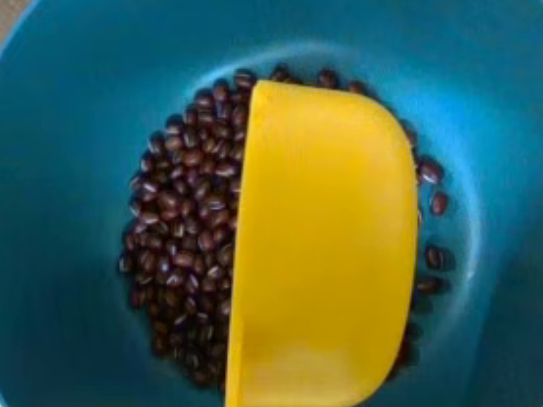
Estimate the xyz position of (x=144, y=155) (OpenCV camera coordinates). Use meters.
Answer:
(-0.045, -0.017, 0.226)

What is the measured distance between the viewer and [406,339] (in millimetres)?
202

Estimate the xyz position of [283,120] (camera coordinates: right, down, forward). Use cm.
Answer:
(0.2, -1.3, 10.7)

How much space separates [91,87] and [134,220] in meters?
0.049

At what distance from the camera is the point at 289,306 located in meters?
0.099

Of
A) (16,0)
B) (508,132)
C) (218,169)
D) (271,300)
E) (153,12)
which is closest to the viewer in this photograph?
(271,300)

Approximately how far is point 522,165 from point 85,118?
133mm

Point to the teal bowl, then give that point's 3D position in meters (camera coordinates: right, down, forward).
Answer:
[57, 141], at (-0.068, -0.020, 0.202)

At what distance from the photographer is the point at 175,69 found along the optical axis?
0.221 metres

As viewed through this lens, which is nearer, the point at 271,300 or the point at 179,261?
the point at 271,300

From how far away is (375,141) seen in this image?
109mm

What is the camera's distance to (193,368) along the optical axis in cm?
21.2

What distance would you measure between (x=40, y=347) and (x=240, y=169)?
0.087 metres

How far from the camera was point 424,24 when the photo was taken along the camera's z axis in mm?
187

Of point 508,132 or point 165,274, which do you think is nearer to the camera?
point 508,132

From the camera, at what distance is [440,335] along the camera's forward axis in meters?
0.199

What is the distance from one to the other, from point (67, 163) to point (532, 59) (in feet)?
0.455

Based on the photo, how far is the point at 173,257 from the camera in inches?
8.58
